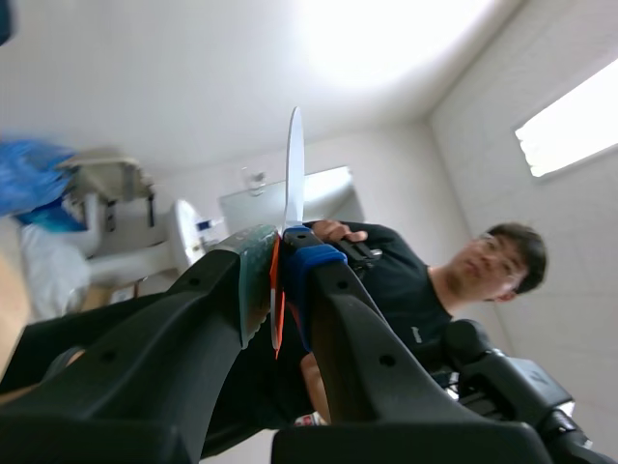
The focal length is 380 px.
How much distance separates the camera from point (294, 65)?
1724 mm

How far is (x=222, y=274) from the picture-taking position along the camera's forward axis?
3.54 inches

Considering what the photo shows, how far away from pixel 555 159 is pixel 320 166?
1458 mm

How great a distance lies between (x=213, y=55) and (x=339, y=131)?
127.0 centimetres

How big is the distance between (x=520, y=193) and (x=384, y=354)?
7.719 ft

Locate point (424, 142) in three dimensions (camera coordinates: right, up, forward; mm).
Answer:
(820, 655, 2829)

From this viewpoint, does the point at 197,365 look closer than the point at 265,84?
Yes

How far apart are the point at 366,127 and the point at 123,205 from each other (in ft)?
5.698

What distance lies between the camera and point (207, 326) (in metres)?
0.083

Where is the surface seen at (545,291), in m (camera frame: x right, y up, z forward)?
(1.306, -0.349, 2.123)

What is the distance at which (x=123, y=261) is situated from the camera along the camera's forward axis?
2.246 meters

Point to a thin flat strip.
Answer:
[294,159]

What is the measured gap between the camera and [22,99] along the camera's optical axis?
1404 mm

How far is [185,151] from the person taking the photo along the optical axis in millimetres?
2215

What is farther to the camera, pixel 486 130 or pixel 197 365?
pixel 486 130

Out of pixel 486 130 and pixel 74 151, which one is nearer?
pixel 74 151

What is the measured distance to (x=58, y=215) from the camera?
6.246 ft

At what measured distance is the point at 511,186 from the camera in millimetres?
2163
